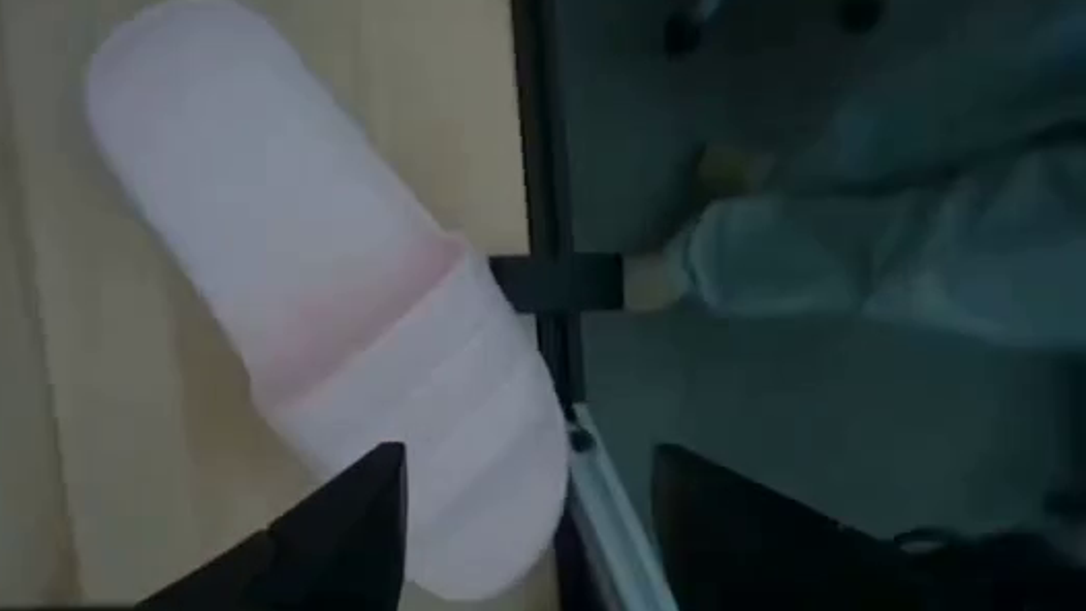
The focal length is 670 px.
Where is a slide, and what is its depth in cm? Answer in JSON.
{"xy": [323, 320], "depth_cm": 25.2}
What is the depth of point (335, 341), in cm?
24.8
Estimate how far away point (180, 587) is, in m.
0.06
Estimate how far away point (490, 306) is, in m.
0.25
